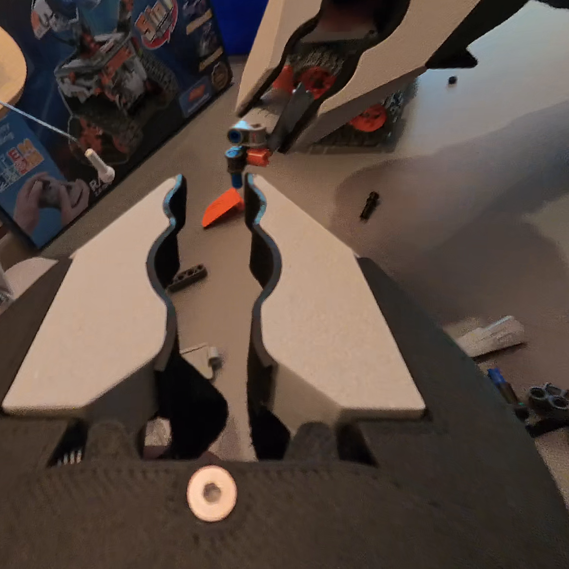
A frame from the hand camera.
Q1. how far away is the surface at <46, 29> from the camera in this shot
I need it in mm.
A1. 259 mm

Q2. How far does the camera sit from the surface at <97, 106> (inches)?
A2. 13 in

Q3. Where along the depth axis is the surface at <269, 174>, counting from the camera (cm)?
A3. 35 cm

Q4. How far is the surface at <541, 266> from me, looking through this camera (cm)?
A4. 26 cm

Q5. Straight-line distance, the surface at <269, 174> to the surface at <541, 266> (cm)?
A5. 20 cm

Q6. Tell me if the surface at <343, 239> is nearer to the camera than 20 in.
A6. Yes

